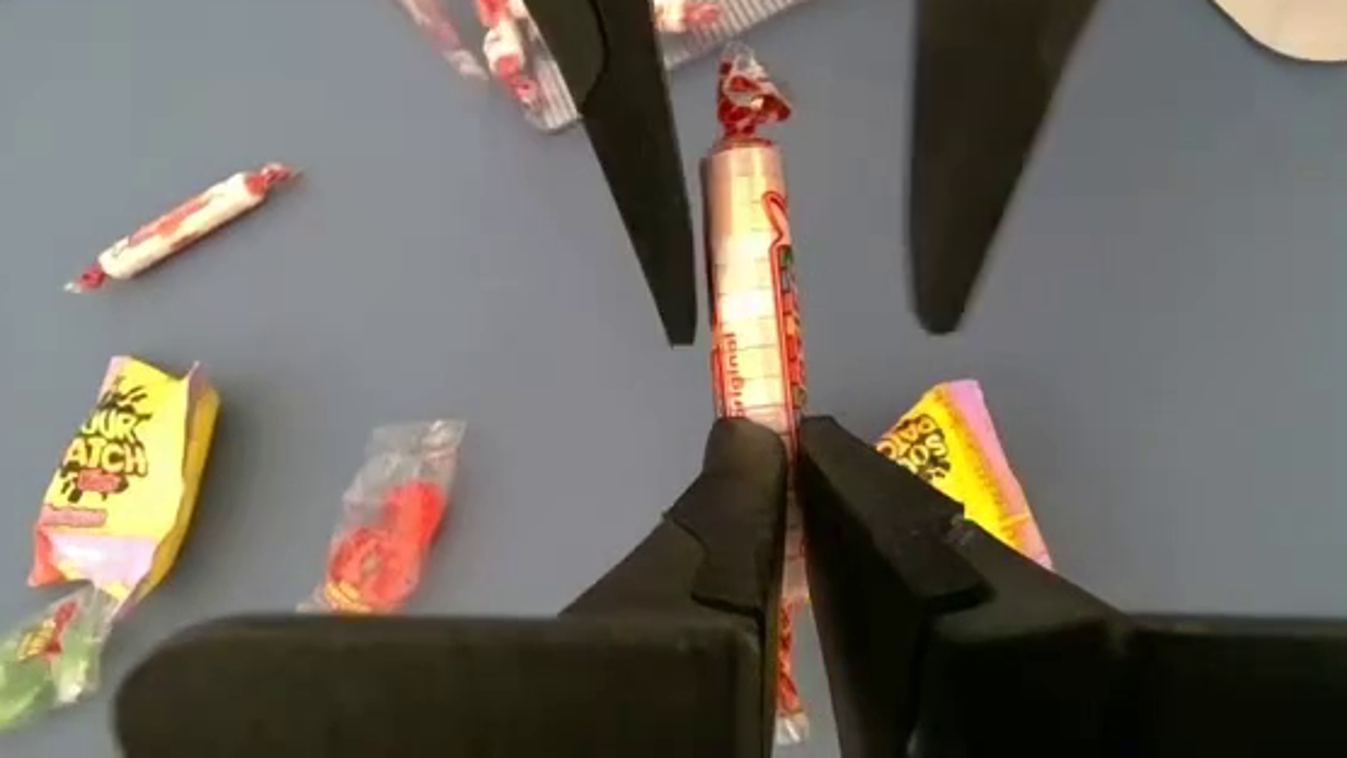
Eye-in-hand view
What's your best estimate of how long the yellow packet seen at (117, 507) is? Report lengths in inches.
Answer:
The longest measurement of the yellow packet seen at (117, 507) is around 2.8 inches.
